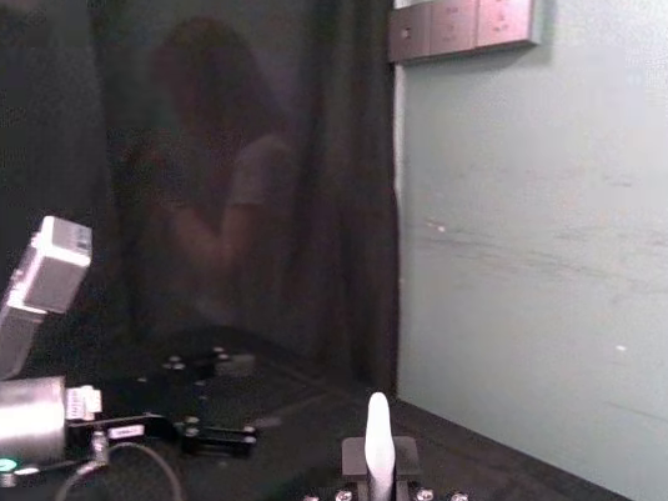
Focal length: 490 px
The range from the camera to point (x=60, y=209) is 72.1 cm.
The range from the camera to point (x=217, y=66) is 80.1 cm.
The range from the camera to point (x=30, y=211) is 70.2 cm.
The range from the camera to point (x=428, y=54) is 83.6 cm.
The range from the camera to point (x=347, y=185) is 92.7 cm.
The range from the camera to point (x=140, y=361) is 75.3 cm.
